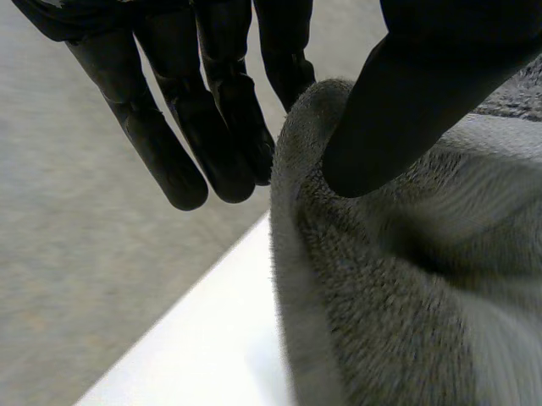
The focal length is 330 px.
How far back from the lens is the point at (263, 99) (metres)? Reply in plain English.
As far as I can tell, the point at (263, 99) is 0.690 m from the camera.

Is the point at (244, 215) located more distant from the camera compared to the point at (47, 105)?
yes

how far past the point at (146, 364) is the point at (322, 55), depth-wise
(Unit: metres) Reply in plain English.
Along the depth axis, the point at (322, 55) lies beyond the point at (146, 364) by 0.224 m.

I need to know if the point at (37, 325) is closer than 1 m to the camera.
yes

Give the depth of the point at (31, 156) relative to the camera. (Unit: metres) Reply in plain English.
Along the camera's viewing axis, the point at (31, 156) is 0.511 m out.

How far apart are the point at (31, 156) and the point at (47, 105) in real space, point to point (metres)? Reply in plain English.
distance from the point at (31, 156) to the point at (47, 105) is roughly 0.085 m

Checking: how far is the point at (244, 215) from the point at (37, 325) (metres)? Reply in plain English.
The point at (244, 215) and the point at (37, 325) are 0.398 m apart.

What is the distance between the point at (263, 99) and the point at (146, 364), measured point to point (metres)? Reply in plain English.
A string stretched from the point at (263, 99) to the point at (146, 364) would measure 0.534 m.

